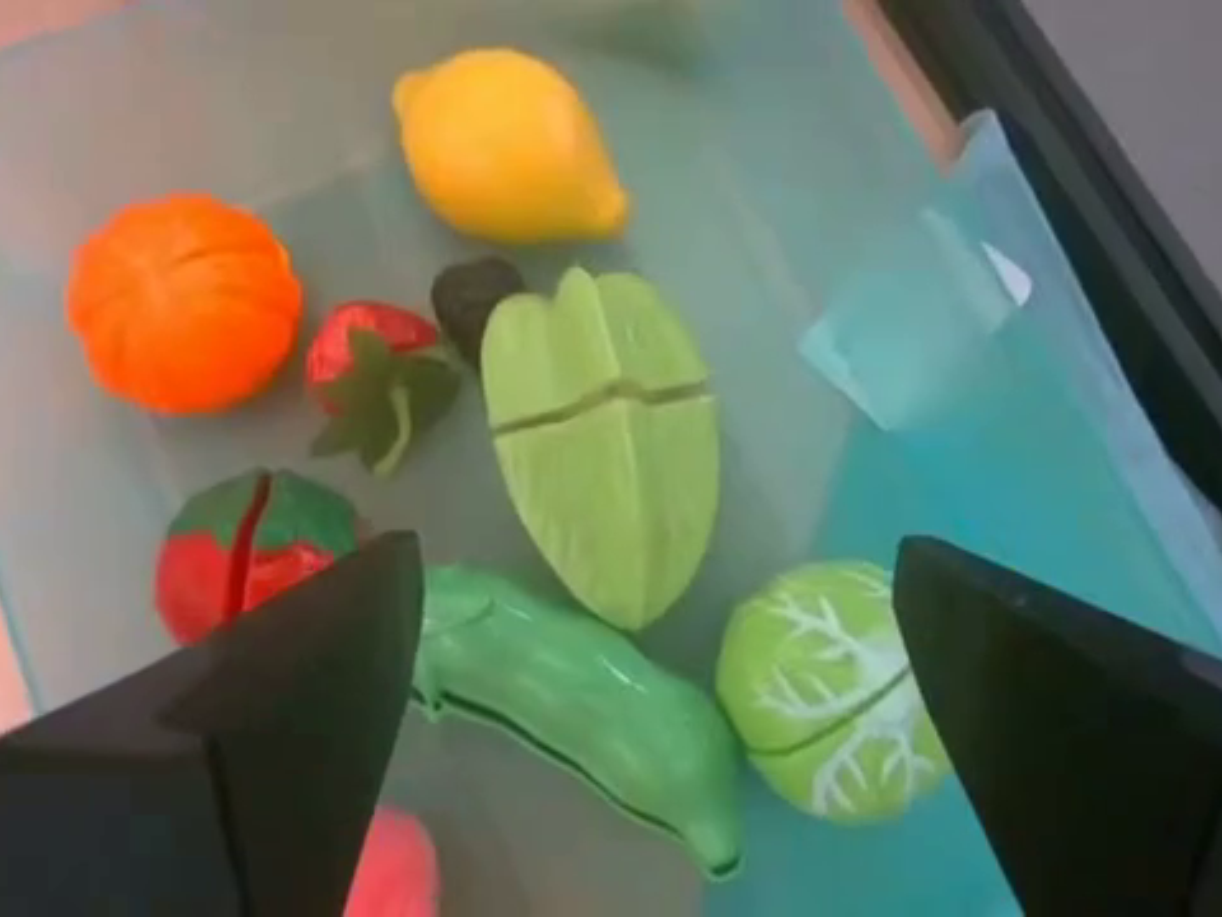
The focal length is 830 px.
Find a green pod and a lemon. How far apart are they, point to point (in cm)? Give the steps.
Green pod: at (523, 666), depth: about 17.6 cm
Lemon: at (495, 123), depth: about 18.8 cm
Offset in the image plane: about 12.1 cm
Depth offset = 18.8 - 17.6 = 1.2 cm
Straight-line distance = sqrt(offset in the image plane^2 + depth offset^2) = sqrt(12.1^2 + 1.2^2) = 12.2 cm
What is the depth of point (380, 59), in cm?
23.7
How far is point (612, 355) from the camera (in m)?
0.173
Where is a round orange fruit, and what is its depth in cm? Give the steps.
Position in the image: (184, 289)
Opposite edges: (84, 348), (286, 257)
Apparent size = sqrt((286 - 84)^2 + (348 - 257)^2) = 222 px
Actual size: about 4.8 cm
Depth = focal length * actual size / apparent size = 830 * 4.8 / 222 = 17.9 cm
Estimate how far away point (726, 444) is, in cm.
21.7
